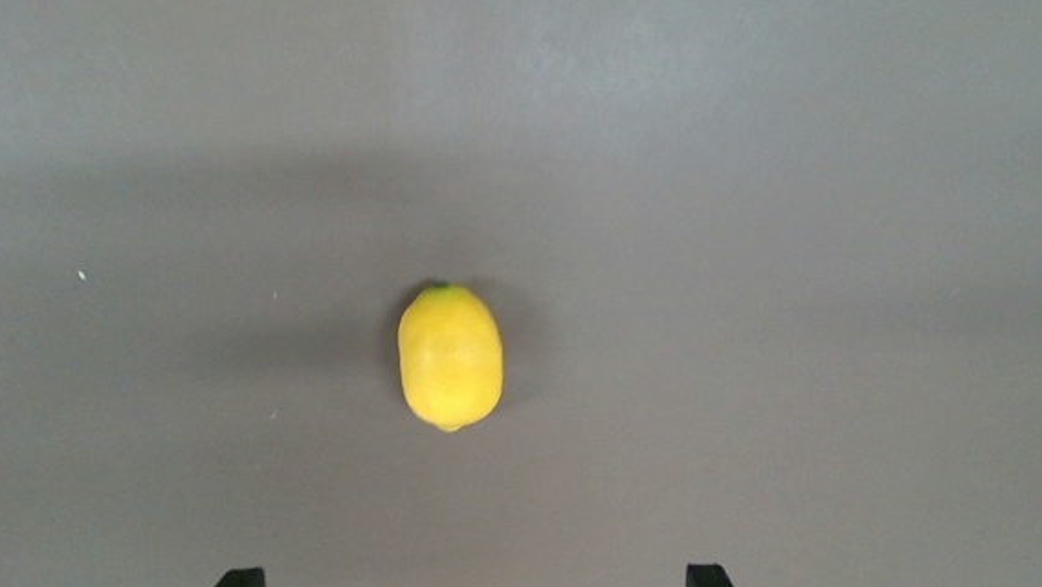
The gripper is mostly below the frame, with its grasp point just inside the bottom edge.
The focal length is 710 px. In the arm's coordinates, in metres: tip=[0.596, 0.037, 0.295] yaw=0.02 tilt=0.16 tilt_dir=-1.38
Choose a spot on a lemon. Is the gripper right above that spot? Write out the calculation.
Lemon: at (448, 334)
Going straight down, the gripper lands at: (488, 289)
Gap right in the image ≈ -0.023 m
Gap up in the image ≈ -0.013 m
Image right, in the arm's axes = (cos(yaw), sin(yaw)) = (cos(0.02), sin(0.02)) = (1.000, 0.020)
Image up, in the arm's axes = (-sin(yaw), cos(yaw)) = (-0.020, 1.000)
Move = gap right × image right + gap up × image up = -0.023 × (1.000, 0.020) + (-0.013) × (-0.020, 1.000) = (-0.023, -0.013) m
Goal = tip + move = (0.596, 0.037) + (-0.023, -0.013) = (0.573, 0.024) m
Length of the move = √((-0.023)² + (-0.013)²) = 0.026 m
Lined up (within 0.02 m)? 0.026 ≥ 0.02, so no
